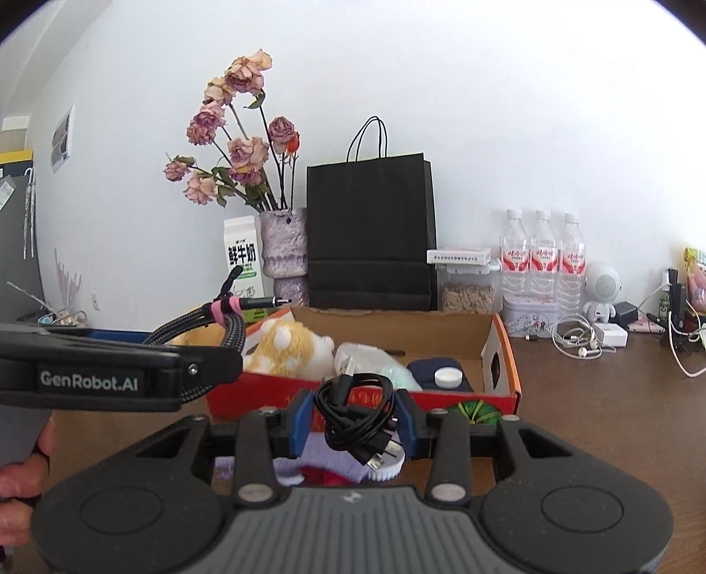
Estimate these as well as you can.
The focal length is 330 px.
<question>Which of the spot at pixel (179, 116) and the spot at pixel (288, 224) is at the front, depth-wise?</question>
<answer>The spot at pixel (288, 224)</answer>
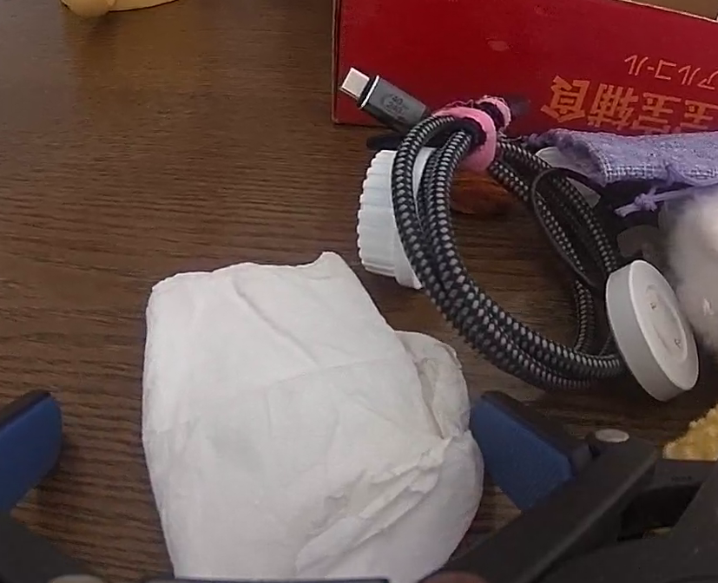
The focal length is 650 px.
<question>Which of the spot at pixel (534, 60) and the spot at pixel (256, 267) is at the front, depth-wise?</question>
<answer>The spot at pixel (256, 267)</answer>
